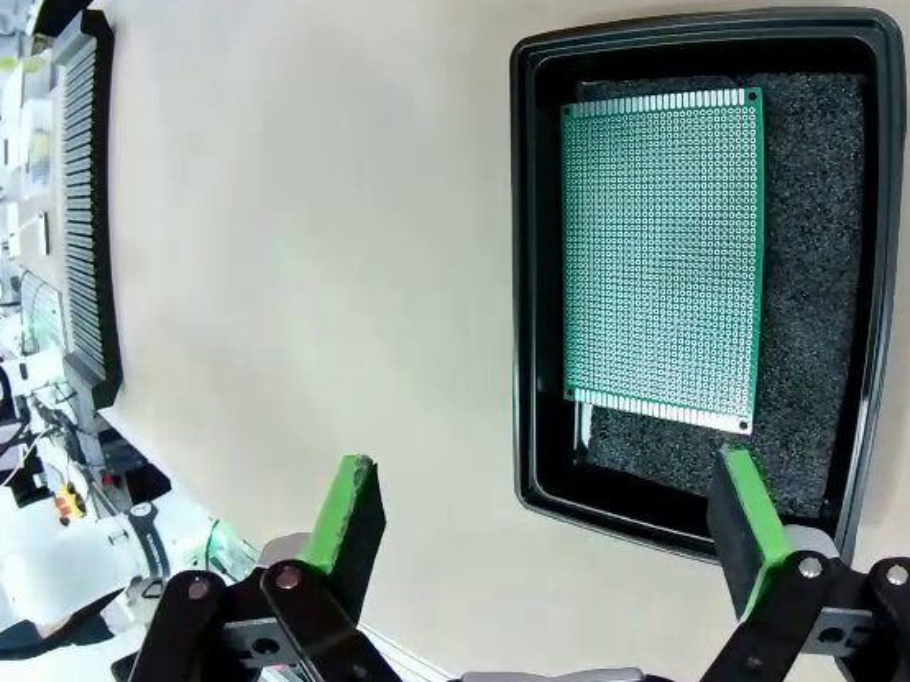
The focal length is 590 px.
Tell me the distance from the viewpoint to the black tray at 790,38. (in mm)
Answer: 159 mm.
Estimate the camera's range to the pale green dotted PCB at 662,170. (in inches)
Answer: 8.1 in.
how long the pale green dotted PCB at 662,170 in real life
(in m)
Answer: 0.120 m.
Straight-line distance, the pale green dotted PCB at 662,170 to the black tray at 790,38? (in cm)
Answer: 6.7 cm.
